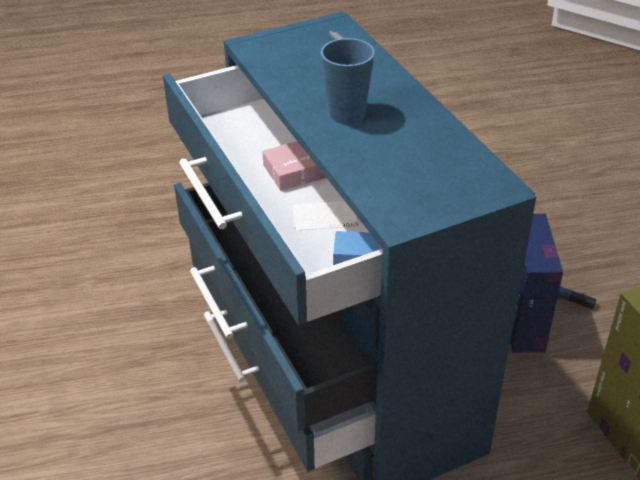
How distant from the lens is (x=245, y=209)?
1195 mm

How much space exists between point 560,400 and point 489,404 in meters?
0.233

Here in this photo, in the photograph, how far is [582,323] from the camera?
1.712 meters

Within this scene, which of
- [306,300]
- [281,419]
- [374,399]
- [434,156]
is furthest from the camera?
[281,419]

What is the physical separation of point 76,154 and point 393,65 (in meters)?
0.998

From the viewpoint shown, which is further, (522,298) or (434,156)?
(522,298)

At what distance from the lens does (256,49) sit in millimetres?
1420

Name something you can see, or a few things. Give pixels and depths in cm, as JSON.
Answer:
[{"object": "battery", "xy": [577, 297], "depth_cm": 173.6}]

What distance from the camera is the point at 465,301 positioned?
1.215m

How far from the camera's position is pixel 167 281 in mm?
1809

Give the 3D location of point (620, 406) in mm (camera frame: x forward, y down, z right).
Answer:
(1456, 260, 470)

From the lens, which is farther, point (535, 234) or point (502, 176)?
point (535, 234)

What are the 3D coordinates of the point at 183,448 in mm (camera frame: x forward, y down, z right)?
(1518, 340, -222)

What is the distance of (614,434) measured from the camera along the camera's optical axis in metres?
1.496

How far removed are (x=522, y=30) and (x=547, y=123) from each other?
437mm

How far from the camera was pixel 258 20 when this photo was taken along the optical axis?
101.37 inches

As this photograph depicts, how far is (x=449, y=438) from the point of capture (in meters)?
1.415

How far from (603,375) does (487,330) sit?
311 millimetres
